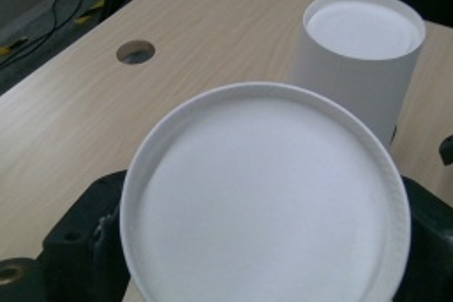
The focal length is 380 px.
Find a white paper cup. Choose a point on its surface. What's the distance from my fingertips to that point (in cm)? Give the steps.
Where the fingertips would meet: at (248, 193), depth: about 11.2 cm
White paper cup: at (362, 36), depth: about 16.8 cm
Forward = object depth - fingertip depth = 16.8 - 11.2 = 5.6 cm
Right of the fingertips: about 5.6 cm
Down from the fingertips: about -6.6 cm
Straight-line distance = sqrt(forward^2 + right^2 + down^2) = sqrt(5.6^2 + 5.6^2 + (-6.6)^2) = 10.3 cm
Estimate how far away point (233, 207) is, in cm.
7.7
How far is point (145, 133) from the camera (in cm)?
40.0
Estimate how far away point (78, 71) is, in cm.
46.1
